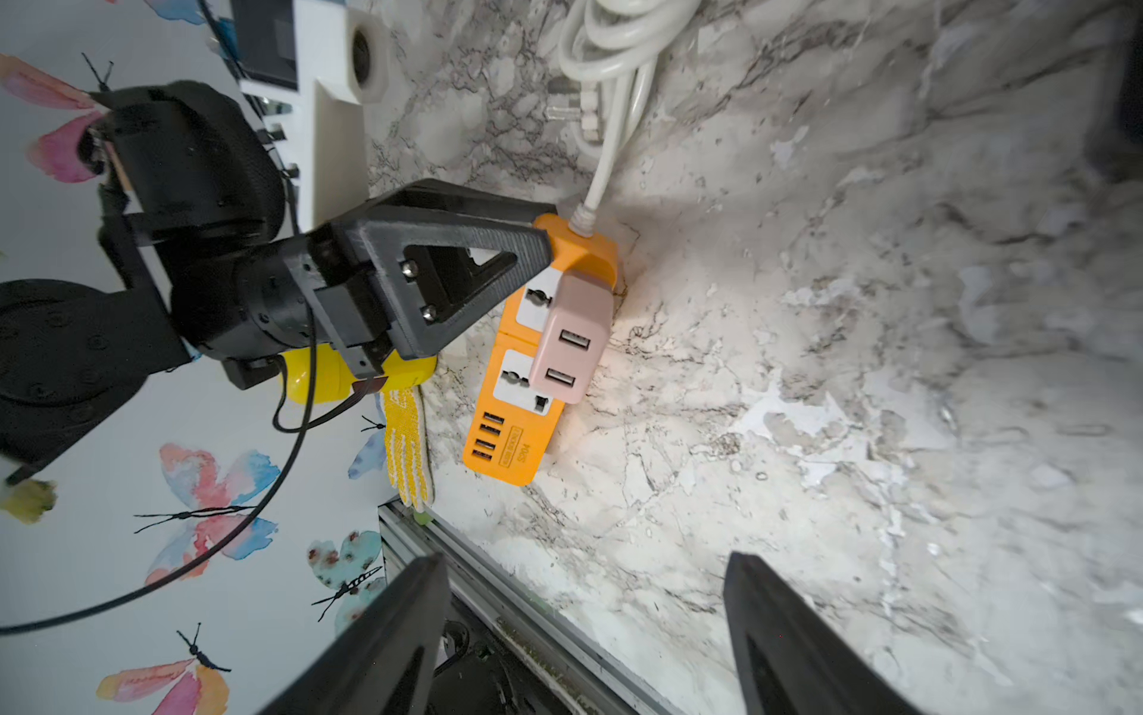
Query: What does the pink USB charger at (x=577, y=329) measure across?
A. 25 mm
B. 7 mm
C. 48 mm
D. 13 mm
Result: A
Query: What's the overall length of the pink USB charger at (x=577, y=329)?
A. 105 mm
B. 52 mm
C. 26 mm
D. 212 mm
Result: B
